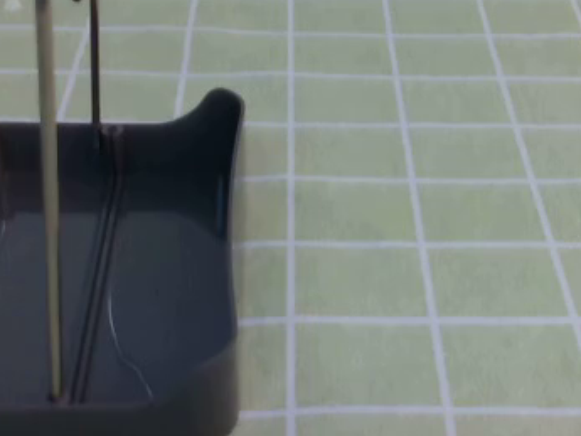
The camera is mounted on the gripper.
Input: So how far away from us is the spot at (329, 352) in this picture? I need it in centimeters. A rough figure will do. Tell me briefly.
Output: The distance between the lens and the spot at (329, 352) is 36cm.
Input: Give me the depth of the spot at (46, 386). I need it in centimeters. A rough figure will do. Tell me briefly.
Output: Measured from the camera, the spot at (46, 386) is 35cm away.
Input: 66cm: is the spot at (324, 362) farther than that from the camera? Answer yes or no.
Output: No.
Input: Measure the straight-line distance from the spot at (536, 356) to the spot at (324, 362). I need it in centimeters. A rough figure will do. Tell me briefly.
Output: The estimated distance from the spot at (324, 362) to the spot at (536, 356) is 8cm.
